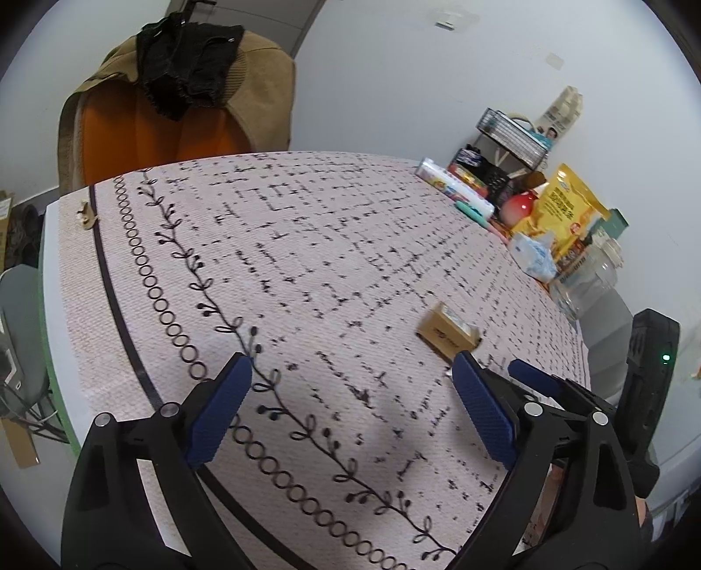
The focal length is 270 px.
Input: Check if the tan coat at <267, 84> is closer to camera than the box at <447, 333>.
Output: No
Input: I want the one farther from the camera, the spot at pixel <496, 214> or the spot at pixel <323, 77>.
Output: The spot at pixel <323, 77>
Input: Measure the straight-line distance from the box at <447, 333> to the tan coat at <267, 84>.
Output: Around 57 cm
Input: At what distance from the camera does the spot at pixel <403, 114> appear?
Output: Around 103 cm
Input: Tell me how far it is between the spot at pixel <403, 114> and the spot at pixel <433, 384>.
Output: Around 119 cm
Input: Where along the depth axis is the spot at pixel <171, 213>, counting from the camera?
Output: Around 19 cm
